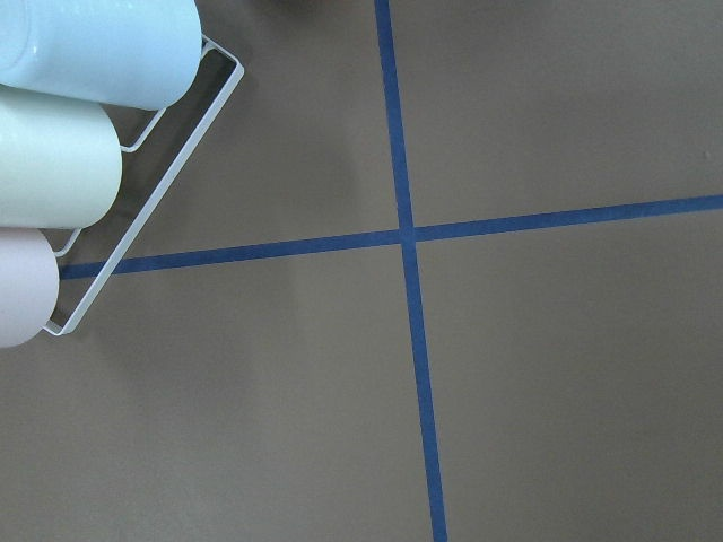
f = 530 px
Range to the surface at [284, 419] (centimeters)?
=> About 37.1 cm
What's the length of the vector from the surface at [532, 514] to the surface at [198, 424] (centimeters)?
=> About 24.3 cm
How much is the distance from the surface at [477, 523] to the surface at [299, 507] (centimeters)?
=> About 12.5 cm
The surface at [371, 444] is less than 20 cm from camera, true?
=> No
